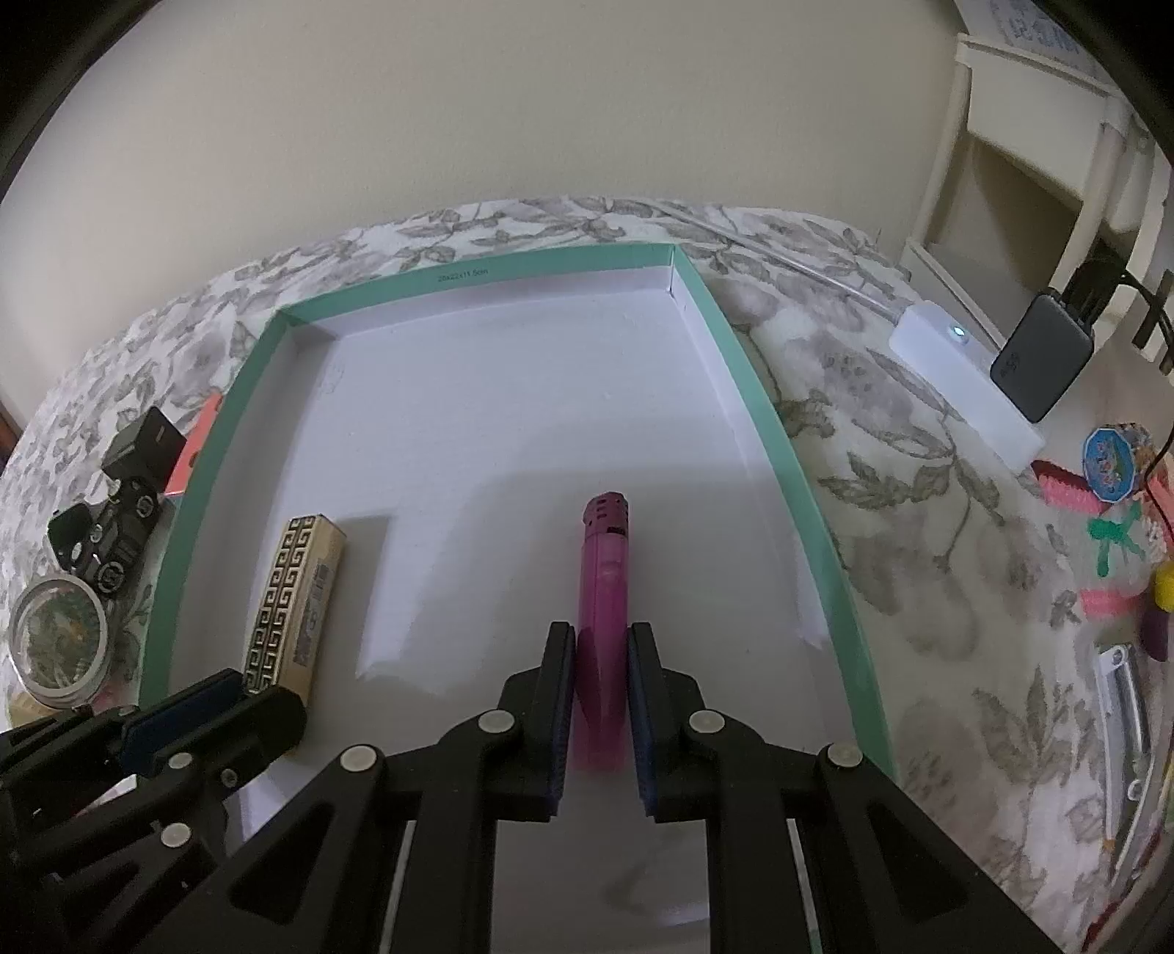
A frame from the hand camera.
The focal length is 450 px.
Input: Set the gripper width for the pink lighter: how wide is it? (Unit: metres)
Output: 0.013m
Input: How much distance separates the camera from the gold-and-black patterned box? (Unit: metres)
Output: 0.121m
